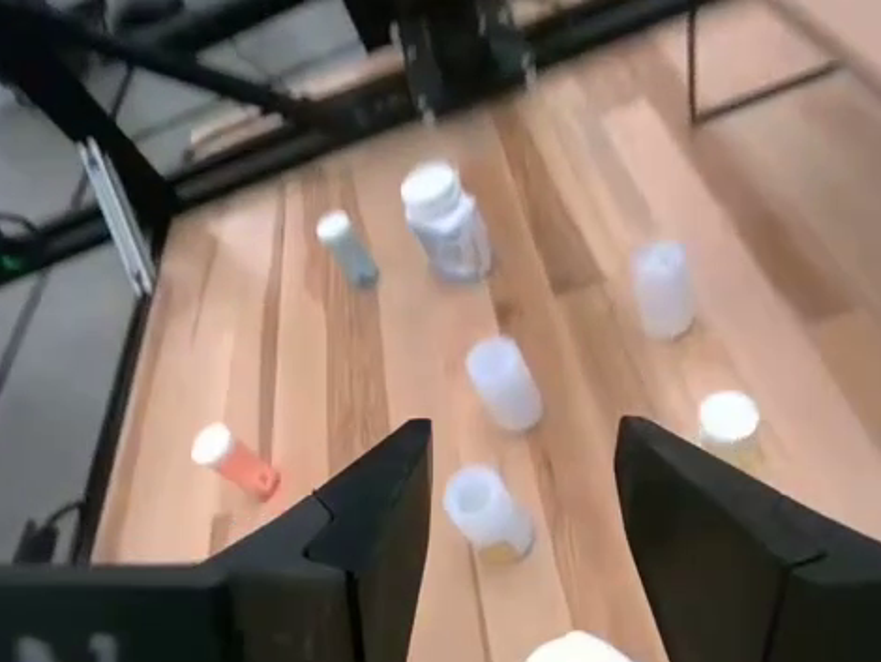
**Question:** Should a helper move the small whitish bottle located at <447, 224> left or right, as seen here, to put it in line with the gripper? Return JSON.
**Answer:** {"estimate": "right"}

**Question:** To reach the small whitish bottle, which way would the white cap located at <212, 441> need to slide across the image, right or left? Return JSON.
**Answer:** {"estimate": "right"}

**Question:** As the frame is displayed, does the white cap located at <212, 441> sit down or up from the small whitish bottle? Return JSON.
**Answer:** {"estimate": "down"}

